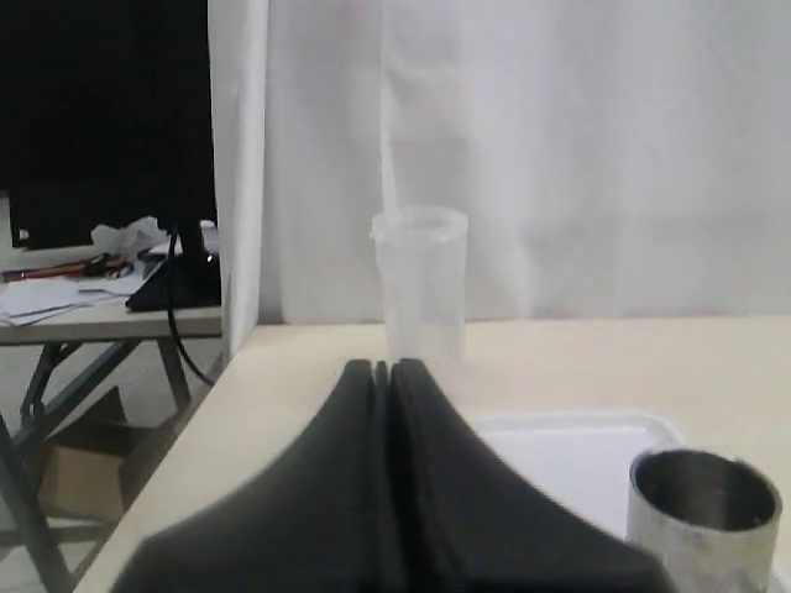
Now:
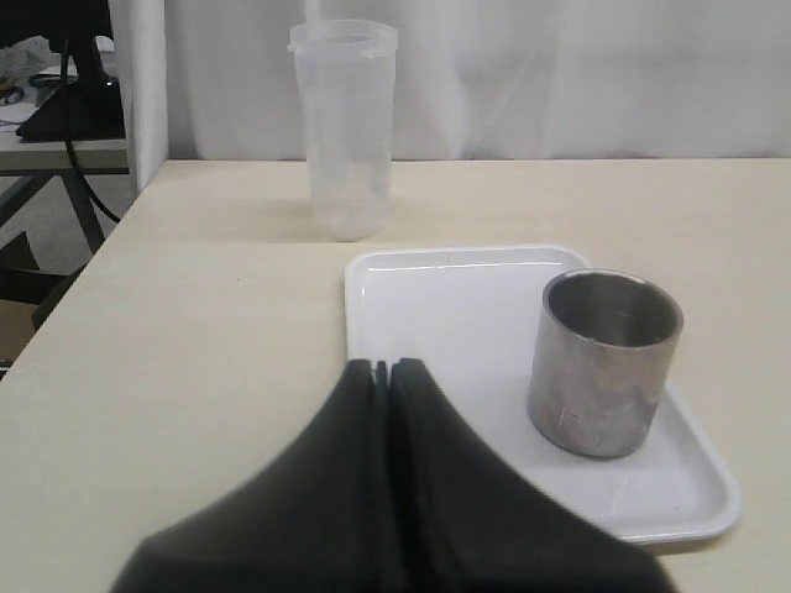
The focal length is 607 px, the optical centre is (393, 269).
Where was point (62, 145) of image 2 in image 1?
[164, 314]
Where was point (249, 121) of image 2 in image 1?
[331, 289]
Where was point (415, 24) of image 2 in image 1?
[482, 200]
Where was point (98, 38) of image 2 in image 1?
[202, 222]
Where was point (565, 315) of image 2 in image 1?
[656, 492]
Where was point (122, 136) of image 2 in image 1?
[219, 305]
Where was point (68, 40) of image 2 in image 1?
[177, 224]
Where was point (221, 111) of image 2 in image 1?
[307, 282]
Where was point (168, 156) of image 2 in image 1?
[258, 322]
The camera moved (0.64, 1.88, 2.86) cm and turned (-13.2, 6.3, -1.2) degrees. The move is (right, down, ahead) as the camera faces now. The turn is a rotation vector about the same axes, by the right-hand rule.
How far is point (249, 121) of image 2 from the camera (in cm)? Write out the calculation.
Match in image 1: (331, 289)
Lens distortion: small
Corrected for the turn = (331, 289) rotated by (13.2, -6.3, 1.2) degrees = (261, 144)
Parallax in y = 144 - 121 = 23 px
Pixels from centre = 144 - 269 = -125 px
Depth = (focal length × move down - pixels from centre × move ahead) / parallax = (607 × 1.88 - (-125) × 2.86) / 23 = (1141.16 - (-357.5)) / 23 = 1498.66 / 23 = 65.2 cm
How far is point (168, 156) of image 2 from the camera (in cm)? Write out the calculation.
Match in image 1: (258, 322)
Lens distortion: small
Corrected for the turn = (258, 322) rotated by (13.2, -6.3, 1.2) degrees = (185, 177)
Parallax in y = 177 - 156 = 21 px
Pixels from centre = 177 - 269 = -92 px
Depth = (focal length × move down - pixels from centre × move ahead) / parallax = (607 × 1.88 - (-92) × 2.86) / 21 = (1141.16 - (-263.12)) / 21 = 1404.28 / 21 = 66.9 cm
